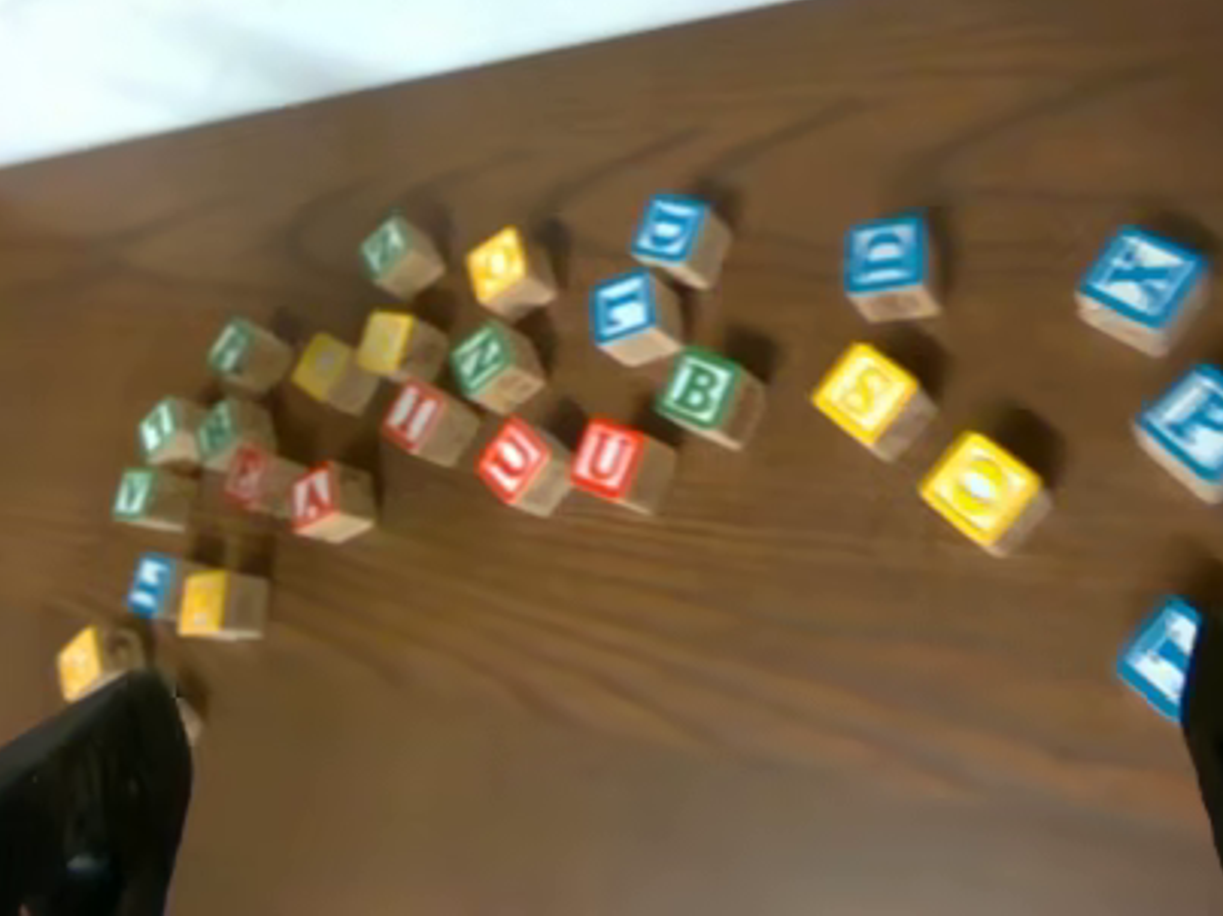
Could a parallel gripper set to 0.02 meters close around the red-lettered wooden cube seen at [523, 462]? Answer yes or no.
no
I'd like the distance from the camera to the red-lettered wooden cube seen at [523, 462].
0.438 meters
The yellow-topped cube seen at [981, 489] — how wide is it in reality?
0.038 meters
